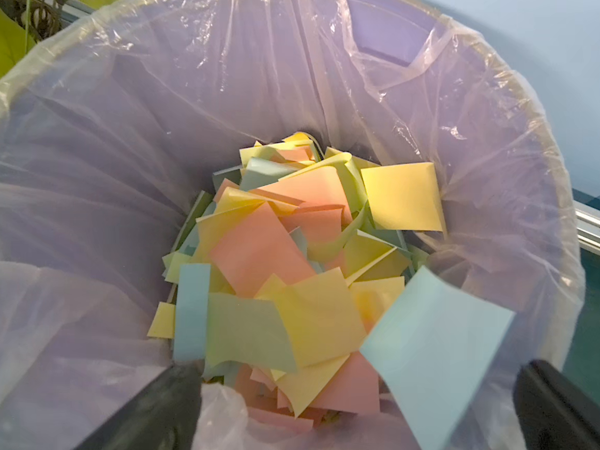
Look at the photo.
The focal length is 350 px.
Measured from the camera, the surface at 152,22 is 7.3 inches away.
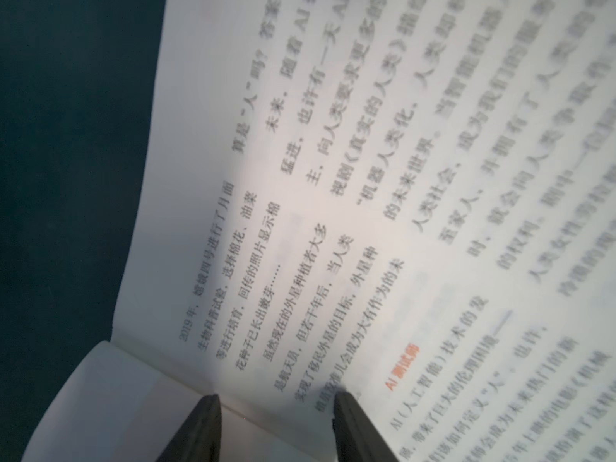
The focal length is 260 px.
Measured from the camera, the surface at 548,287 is 3.0 inches away.
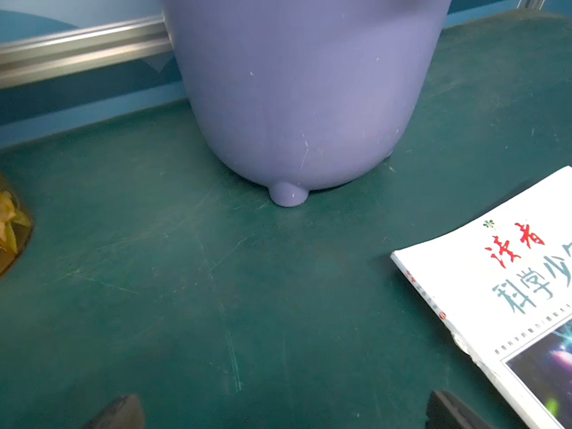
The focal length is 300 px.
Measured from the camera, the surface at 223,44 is 6.6 inches away.
